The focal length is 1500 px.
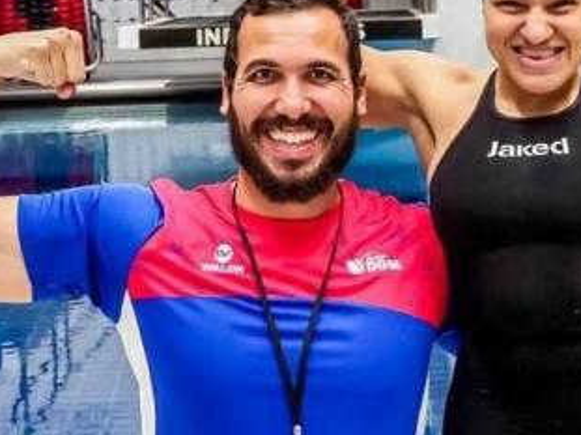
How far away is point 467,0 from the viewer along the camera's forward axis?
542 inches

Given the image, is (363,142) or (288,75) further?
(363,142)

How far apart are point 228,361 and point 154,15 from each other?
13866mm

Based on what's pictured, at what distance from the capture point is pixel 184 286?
184cm

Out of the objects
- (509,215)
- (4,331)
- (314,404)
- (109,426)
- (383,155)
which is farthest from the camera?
(383,155)

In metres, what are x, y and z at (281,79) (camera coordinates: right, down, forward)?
(-0.01, -0.17, 1.80)

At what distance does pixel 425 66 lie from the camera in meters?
2.41

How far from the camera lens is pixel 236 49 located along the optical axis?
1.84 metres

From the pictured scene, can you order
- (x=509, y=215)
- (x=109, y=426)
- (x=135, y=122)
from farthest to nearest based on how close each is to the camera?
(x=135, y=122)
(x=109, y=426)
(x=509, y=215)

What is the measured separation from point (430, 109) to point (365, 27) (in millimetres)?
9855

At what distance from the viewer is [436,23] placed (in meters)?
12.6

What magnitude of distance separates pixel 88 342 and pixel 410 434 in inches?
155

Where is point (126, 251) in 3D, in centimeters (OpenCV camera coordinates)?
(-20, 4, 188)

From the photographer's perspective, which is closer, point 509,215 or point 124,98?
point 509,215

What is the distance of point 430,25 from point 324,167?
10.9m

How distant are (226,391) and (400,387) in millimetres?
208

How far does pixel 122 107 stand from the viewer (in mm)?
15007

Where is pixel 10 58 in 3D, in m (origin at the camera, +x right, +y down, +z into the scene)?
(-0.34, -0.20, 1.88)

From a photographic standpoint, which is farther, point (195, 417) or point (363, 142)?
point (363, 142)

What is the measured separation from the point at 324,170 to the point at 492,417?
65 centimetres

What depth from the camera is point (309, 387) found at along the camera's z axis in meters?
1.78

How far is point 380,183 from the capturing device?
8976 mm

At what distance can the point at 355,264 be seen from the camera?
184cm
